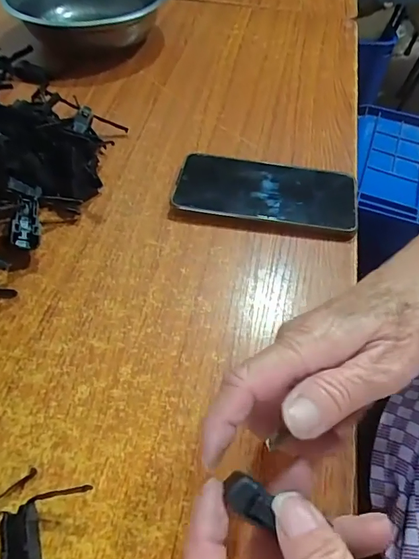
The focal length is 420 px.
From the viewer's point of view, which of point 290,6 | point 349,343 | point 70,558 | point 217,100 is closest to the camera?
point 349,343

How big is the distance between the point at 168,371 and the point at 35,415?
0.087 meters

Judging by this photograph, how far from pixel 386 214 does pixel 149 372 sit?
1.609 feet

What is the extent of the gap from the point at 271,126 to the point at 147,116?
5.49 inches

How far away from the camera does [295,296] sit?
0.330 meters

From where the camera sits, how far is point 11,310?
0.322 metres

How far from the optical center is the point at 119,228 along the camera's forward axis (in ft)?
1.218

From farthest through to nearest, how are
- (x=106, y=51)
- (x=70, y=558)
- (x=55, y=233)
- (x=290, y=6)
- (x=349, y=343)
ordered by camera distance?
(x=290, y=6), (x=106, y=51), (x=55, y=233), (x=70, y=558), (x=349, y=343)

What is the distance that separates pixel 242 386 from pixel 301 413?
0.096 feet

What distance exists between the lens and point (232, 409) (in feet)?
0.639

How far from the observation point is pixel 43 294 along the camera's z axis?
33.0 centimetres

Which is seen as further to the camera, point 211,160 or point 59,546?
point 211,160

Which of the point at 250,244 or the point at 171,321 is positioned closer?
the point at 171,321

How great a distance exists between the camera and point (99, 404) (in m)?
0.282

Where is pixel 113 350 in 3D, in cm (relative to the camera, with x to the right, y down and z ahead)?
(-6.7, 5.0, 30.4)

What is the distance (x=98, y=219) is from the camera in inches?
14.83

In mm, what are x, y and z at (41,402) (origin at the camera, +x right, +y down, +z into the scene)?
(-108, 79, 283)

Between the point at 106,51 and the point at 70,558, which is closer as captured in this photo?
the point at 70,558

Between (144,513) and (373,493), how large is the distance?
191 millimetres

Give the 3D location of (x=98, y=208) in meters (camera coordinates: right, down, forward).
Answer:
(-0.100, -0.064, 0.384)

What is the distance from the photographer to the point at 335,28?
576 millimetres

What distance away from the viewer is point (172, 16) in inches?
25.68

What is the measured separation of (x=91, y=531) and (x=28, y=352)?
0.124 m
